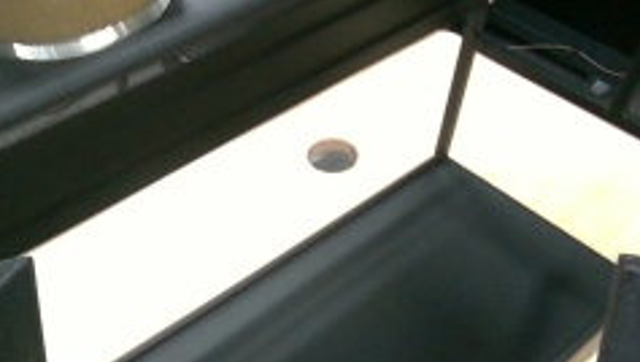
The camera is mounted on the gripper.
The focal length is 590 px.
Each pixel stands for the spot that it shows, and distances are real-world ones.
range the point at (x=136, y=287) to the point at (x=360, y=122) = 280 millimeters
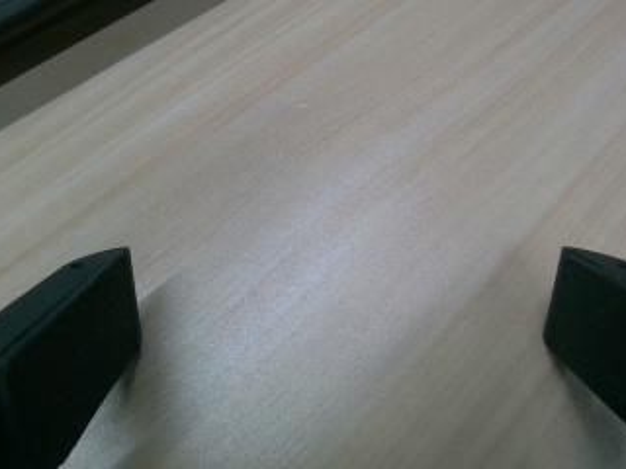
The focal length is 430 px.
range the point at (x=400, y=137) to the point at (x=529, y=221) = 46 millimeters
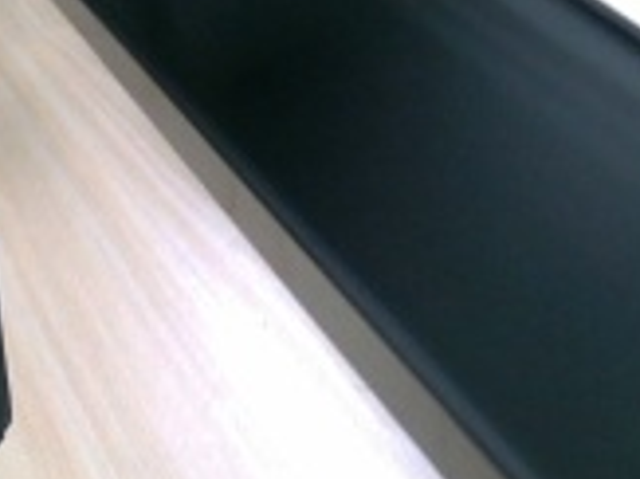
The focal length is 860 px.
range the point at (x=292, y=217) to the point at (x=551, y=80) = 136 millimeters
